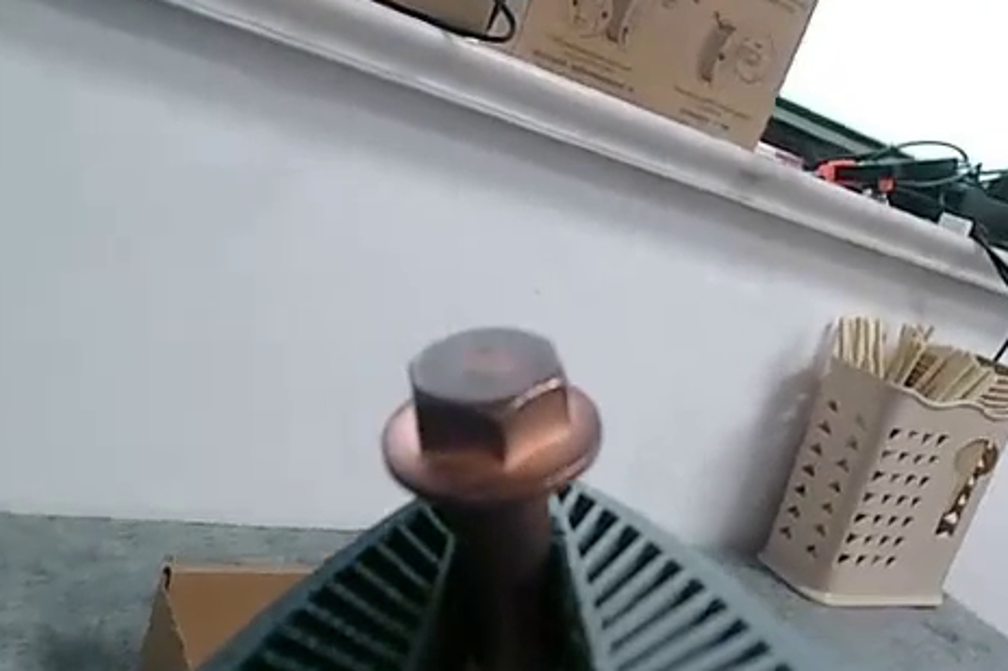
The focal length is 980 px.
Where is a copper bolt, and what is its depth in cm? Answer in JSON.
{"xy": [492, 433], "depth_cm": 10.1}
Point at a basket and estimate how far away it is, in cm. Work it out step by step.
Position in the image: (893, 465)
Endpoints: (847, 604), (921, 396)
Apparent span = sqrt((921 - 847)^2 + (604 - 396)^2) = 221 px
Real span: about 15.7 cm
Distance = focal length * real span / apparent span = 980 * 15.7 / 221 = 69.6 cm
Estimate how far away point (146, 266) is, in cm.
44.7
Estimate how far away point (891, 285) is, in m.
0.678
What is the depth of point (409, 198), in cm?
49.2
